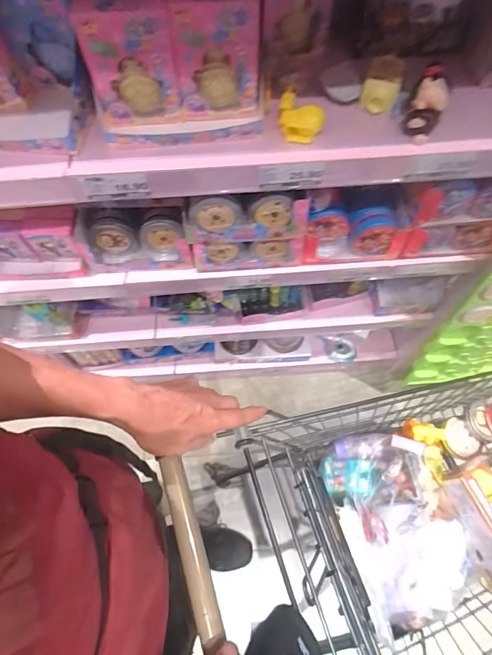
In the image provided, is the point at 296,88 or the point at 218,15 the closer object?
the point at 218,15

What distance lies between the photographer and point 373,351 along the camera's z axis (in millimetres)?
1320

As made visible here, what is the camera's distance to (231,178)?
54.8cm

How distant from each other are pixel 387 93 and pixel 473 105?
158 mm

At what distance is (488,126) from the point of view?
24.71 inches

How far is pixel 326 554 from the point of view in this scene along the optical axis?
0.591m

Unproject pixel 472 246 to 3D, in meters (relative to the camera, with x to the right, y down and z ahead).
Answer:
(0.458, -0.165, 0.780)

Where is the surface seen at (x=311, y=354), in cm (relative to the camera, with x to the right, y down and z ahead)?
(22.7, 9.5, 133.4)

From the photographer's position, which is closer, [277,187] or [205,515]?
[277,187]

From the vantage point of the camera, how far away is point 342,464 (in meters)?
0.836

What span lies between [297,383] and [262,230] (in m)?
0.851

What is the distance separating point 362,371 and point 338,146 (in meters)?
0.943

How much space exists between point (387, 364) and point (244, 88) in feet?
3.374

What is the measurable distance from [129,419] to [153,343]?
0.683 metres

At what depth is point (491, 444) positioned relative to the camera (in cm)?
85.1

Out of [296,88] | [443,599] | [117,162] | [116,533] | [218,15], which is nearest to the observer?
[116,533]

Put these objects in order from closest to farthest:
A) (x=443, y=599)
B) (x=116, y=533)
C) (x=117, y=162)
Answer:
(x=116, y=533)
(x=117, y=162)
(x=443, y=599)

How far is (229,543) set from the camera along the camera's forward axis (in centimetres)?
112.7

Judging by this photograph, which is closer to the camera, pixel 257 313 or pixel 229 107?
pixel 229 107

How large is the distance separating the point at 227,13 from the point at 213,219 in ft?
0.935

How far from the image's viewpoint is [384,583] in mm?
714

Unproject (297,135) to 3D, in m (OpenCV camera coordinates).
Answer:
(0.073, -0.272, 0.546)

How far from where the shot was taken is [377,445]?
832mm
